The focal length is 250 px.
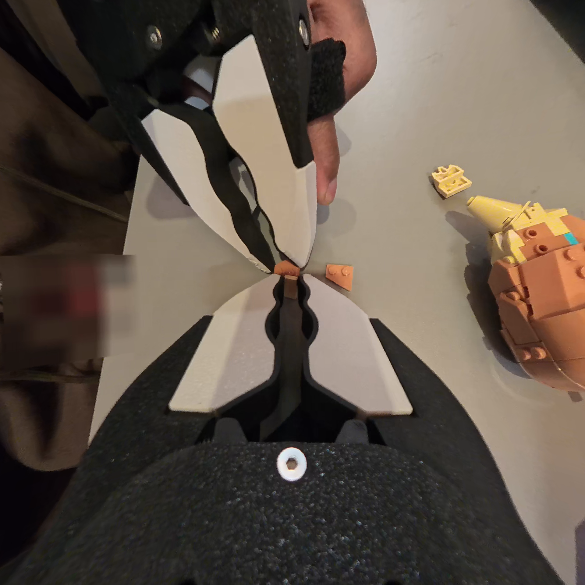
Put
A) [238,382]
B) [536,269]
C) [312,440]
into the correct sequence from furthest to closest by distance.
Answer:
1. [312,440]
2. [536,269]
3. [238,382]

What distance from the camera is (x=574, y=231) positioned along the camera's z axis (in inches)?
4.34

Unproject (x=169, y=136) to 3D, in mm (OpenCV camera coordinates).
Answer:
(-55, -70, 109)

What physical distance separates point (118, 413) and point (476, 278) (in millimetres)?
173

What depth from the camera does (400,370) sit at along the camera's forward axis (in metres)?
0.07

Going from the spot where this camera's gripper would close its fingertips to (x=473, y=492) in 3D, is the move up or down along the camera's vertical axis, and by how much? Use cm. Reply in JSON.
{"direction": "down", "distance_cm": 4.9}

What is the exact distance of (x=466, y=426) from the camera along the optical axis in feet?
0.20

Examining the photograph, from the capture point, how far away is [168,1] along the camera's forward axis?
2.98 inches

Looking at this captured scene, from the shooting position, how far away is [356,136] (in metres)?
0.17

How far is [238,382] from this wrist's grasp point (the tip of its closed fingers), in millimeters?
83

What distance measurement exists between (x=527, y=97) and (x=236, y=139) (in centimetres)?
19.8

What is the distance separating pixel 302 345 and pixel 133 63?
0.14 m

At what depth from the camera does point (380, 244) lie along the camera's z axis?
0.15 metres

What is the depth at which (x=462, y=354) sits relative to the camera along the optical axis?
133 mm

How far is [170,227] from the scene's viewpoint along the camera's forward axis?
180 mm

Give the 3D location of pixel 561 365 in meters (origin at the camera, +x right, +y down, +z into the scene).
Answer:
(0.103, 0.028, 0.094)

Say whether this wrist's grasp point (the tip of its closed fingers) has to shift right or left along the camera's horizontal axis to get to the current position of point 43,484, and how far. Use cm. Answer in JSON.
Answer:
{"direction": "left", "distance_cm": 19.1}

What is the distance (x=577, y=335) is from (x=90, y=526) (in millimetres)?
147

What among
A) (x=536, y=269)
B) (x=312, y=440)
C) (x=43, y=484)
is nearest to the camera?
(x=536, y=269)

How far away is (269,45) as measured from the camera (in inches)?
2.98

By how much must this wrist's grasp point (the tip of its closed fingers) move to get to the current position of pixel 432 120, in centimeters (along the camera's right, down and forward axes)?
(9.6, -10.9, 2.3)

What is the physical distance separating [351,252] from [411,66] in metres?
0.15

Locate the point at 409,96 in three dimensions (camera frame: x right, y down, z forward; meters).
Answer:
(0.084, -0.140, 0.175)

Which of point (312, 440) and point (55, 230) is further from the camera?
point (55, 230)

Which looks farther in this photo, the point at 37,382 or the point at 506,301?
the point at 37,382

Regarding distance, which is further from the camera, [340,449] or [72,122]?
[72,122]

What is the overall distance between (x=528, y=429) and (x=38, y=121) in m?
0.36
